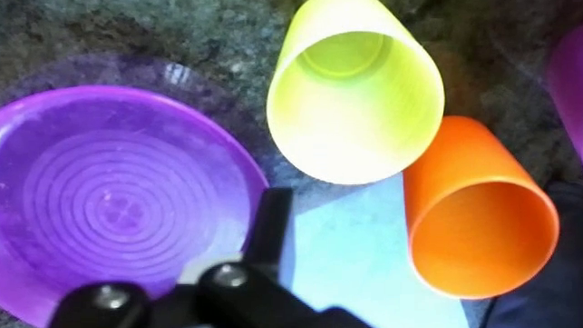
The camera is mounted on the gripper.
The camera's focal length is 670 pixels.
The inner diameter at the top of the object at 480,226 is 3 in.
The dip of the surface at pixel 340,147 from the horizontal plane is 86°.
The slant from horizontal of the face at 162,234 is 0°.
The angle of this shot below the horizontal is 58°.
